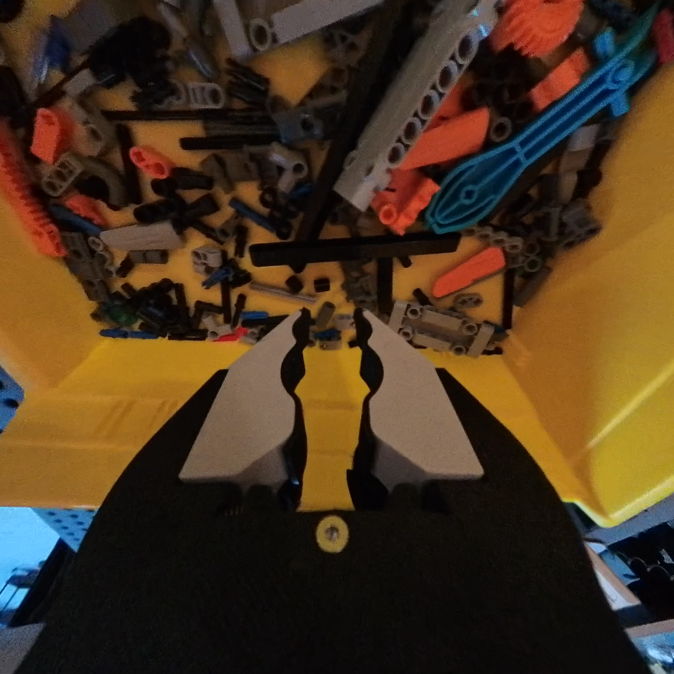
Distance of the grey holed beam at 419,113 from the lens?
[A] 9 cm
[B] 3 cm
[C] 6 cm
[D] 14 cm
[A] 9 cm
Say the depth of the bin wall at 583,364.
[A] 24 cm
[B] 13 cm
[B] 13 cm
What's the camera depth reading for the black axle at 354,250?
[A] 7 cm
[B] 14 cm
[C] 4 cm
[B] 14 cm
